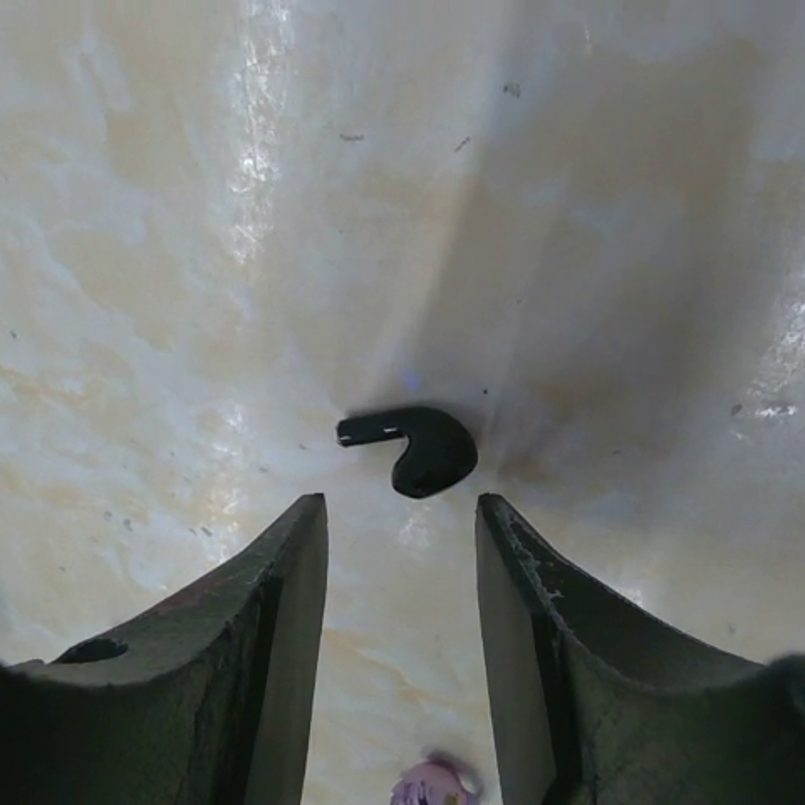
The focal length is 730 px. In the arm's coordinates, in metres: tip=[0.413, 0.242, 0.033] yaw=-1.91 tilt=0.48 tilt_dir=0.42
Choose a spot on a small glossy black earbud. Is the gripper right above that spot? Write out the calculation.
Small glossy black earbud: at (438, 460)
Where the gripper would land: (408, 497)
Gap right in the image: about 0.006 m
Gap up in the image: about 0.010 m
Image right, in the arm's axes = (cos(yaw), sin(yaw)) = (cos(-1.91), sin(-1.91)) = (-0.333, -0.943)
Image up, in the arm's axes = (-sin(yaw), cos(yaw)) = (0.943, -0.333)
Move = gap right * image right + gap up * image up = 0.006 * (-0.333, -0.943) + 0.010 * (0.943, -0.333) = (0.007, -0.009) m
New position = tip + move = (0.413, 0.242) + (0.007, -0.009) = (0.420, 0.233) m
Distance to move = sqrt(0.007^2 + (-0.009)^2) = 0.011 m
Lined up (within 0.02 m)? 0.011 < 0.02, so yes
